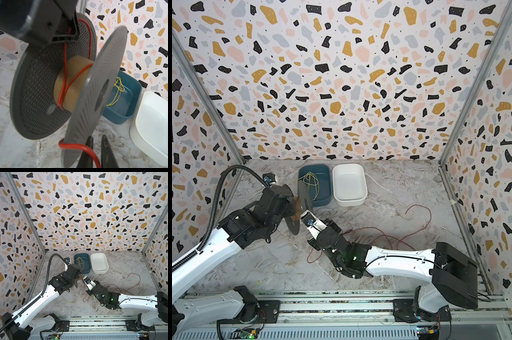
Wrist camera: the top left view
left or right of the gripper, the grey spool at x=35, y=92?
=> left
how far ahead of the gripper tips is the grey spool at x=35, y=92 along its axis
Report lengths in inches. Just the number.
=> 1.7
